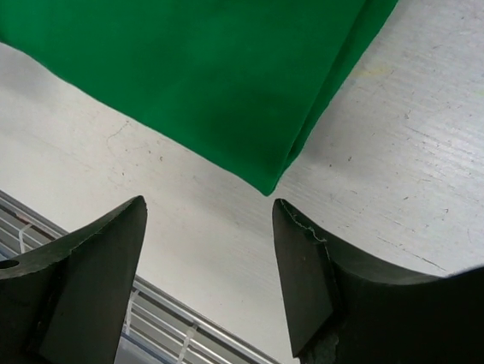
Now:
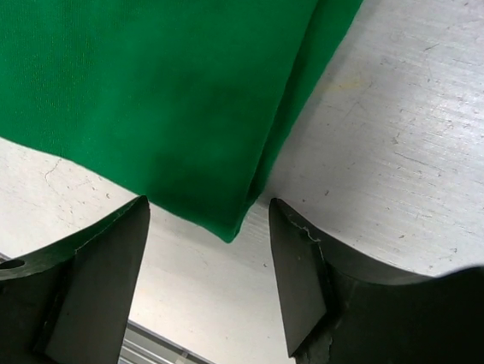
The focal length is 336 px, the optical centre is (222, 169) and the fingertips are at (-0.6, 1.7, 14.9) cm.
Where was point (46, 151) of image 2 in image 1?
[122, 111]
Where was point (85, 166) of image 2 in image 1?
[151, 127]
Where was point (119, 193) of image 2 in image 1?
[171, 155]
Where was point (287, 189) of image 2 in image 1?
[319, 155]
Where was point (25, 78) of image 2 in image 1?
[129, 46]
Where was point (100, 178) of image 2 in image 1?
[159, 142]
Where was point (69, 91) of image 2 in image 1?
[160, 61]
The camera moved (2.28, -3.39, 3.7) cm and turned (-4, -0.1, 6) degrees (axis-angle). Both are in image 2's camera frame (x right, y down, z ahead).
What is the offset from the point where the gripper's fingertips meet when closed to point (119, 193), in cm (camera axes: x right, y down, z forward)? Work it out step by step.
In image 1: (171, 155)
Lens distortion: small
Corrected for the turn = (171, 155) rotated by (4, 0.1, -6) degrees = (169, 137)
Parallax in y = 137 - 193 = -56 px
Pixels from centre = 137 - 169 = -32 px
Depth = (focal length × move down - pixels from centre × move ahead) / parallax = (336 × (-3.39) - (-32) × 3.7) / (-56) = (-1139.04 - (-118.4)) / (-56) = -1020.64 / (-56) = 18.2 cm
Right of the camera = (x - centre x) × depth / focal length = (119 - 222) × 18.2 / 336 = -5.6 cm
Down from the camera = (y - centre y) × depth / focal length = (193 - 169) × 18.2 / 336 = 1.3 cm
Offset = (right, down, depth) - fingertips = (-5.6, 1.3, 18.2) - (-0.6, 1.7, 14.9) = (-5.0, -0.4, 3.3) cm
Between the fingers? no
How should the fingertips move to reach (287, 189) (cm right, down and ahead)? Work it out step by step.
In image 1: (319, 155)
Lens distortion: small
Corrected for the turn = (319, 155) rotated by (4, 0.1, -6) degrees = (317, 121)
Parallax in y = 121 - 189 = -68 px
Pixels from centre = 121 - 169 = -48 px
Depth = (focal length × move down - pixels from centre × move ahead) / parallax = (336 × (-3.39) - (-48) × 3.7) / (-68) = (-1139.04 - (-177.6)) / (-68) = -961.44 / (-68) = 14.1 cm
Right of the camera = (x - centre x) × depth / focal length = (287 - 222) × 14.1 / 336 = 2.7 cm
Down from the camera = (y - centre y) × depth / focal length = (189 - 169) × 14.1 / 336 = 0.8 cm
Offset = (right, down, depth) - fingertips = (2.7, 0.8, 14.1) - (-0.6, 1.7, 14.9) = (3.3, -0.9, -0.8) cm
Between the fingers? maybe
